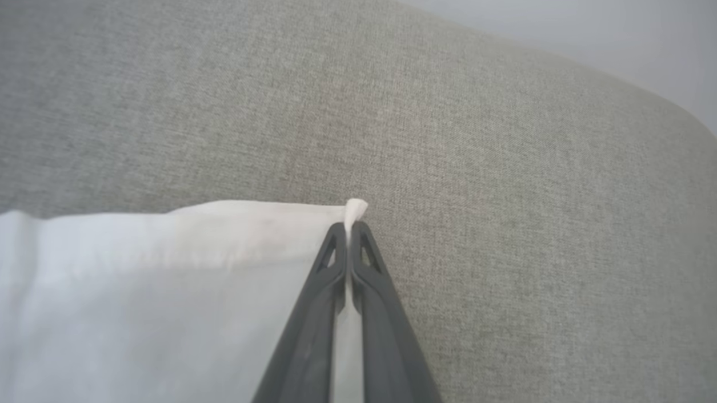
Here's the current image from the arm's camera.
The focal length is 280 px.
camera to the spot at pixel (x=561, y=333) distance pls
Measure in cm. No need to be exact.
~11 centimetres
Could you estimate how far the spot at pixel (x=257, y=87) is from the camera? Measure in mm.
~121 millimetres
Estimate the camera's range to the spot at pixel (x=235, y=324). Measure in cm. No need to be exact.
~9 centimetres
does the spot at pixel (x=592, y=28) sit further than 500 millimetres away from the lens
No
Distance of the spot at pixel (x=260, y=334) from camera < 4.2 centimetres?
No
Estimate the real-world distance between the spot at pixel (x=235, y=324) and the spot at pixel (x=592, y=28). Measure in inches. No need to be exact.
~16 inches
